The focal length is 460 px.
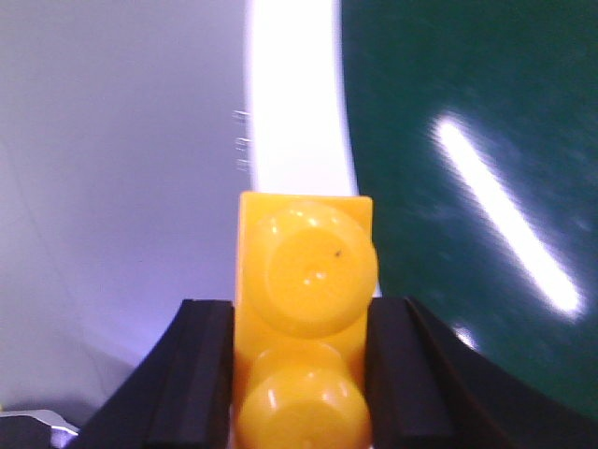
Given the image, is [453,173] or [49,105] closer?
[453,173]

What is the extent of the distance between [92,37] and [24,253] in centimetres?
51.8

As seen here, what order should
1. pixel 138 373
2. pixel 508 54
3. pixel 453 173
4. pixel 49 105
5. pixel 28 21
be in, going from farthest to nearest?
pixel 28 21, pixel 49 105, pixel 508 54, pixel 453 173, pixel 138 373

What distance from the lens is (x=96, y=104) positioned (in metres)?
0.993

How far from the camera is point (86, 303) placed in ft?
3.479

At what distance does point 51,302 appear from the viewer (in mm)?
1098

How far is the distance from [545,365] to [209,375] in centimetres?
29.0

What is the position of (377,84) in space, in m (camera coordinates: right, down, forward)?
(0.061, -0.098, 0.365)

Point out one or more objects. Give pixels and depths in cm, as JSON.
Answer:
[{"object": "yellow two-stud brick", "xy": [305, 280], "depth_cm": 9.6}]

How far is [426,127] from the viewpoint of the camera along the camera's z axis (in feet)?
1.174

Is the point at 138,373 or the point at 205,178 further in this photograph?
the point at 205,178

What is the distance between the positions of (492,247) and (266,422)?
0.905 ft

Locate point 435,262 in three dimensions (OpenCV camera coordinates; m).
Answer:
(0.095, 0.037, 0.321)

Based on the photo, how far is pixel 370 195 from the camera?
13.09 inches

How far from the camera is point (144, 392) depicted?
8.1 cm

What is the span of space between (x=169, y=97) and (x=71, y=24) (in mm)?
281

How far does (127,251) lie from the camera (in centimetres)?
93.1

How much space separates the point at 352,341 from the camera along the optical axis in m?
0.106
